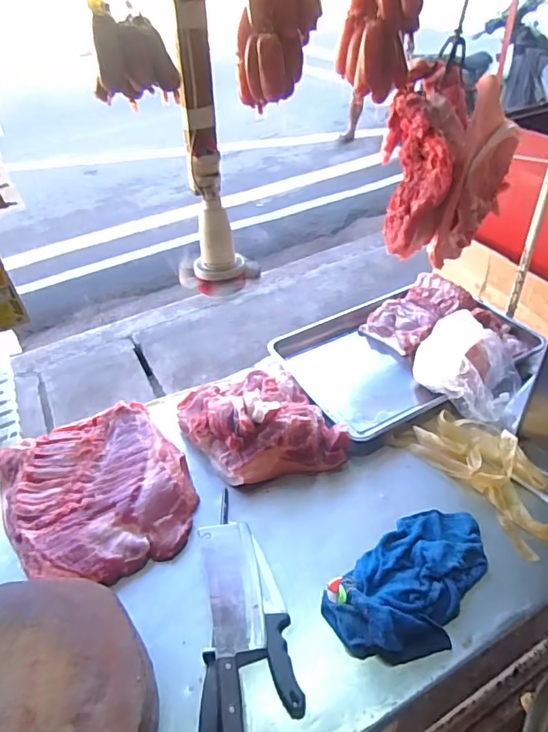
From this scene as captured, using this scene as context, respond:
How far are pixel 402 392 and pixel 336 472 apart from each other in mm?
289

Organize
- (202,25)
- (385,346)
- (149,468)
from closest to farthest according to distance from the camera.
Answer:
(202,25)
(149,468)
(385,346)

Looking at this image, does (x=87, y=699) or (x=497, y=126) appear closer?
(x=87, y=699)

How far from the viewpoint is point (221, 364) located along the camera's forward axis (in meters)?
2.417

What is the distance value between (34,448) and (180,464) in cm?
30.3

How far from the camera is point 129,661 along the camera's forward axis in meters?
0.648

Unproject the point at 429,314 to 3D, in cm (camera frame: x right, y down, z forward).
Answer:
(40.3, -13.3, 126.0)

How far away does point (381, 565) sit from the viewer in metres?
0.795

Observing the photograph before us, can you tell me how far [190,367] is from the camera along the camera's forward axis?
2378 mm

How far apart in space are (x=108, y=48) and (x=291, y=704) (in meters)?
0.845

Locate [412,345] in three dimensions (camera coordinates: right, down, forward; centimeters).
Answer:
(33.7, -5.0, 118.2)

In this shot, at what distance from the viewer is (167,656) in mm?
739

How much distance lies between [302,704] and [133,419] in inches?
24.10

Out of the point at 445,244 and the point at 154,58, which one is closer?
the point at 154,58

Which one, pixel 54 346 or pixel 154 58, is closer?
pixel 154 58

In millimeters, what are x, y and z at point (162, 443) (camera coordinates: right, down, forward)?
(-226, 157, 987)

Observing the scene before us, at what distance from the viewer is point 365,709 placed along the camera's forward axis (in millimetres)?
671

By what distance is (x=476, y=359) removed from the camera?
1.026m

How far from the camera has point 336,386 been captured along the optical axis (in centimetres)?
185.6

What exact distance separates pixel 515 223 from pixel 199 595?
173.6 centimetres

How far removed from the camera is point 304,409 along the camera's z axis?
970 mm

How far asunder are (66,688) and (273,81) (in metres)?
0.812

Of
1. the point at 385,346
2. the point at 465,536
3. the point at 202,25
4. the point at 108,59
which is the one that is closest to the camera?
the point at 108,59
